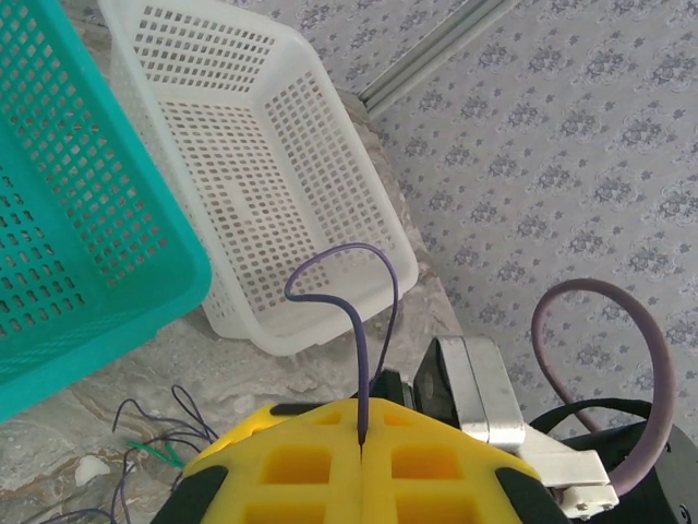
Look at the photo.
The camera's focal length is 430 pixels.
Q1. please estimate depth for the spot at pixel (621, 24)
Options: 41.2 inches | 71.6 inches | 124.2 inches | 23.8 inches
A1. 23.8 inches

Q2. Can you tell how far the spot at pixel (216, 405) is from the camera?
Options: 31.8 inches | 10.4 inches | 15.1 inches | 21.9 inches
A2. 15.1 inches

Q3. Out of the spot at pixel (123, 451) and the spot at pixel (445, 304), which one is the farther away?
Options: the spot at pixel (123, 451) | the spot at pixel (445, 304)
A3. the spot at pixel (445, 304)

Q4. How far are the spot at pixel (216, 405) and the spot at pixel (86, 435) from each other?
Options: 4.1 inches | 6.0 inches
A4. 4.1 inches

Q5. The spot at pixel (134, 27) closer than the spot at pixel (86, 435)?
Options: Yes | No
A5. No

